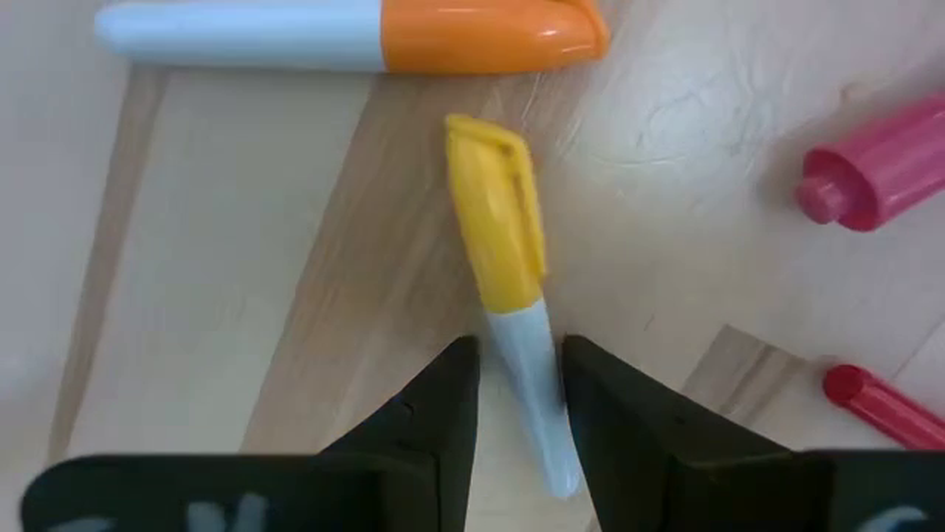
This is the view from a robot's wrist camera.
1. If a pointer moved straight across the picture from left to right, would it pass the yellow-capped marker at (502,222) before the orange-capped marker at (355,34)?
no
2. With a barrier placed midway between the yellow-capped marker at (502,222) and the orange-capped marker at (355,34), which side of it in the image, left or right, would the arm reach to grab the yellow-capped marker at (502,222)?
right
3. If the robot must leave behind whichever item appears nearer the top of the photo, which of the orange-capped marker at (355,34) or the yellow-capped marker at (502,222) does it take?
the yellow-capped marker
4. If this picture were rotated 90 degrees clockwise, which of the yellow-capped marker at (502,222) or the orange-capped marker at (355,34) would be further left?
the yellow-capped marker
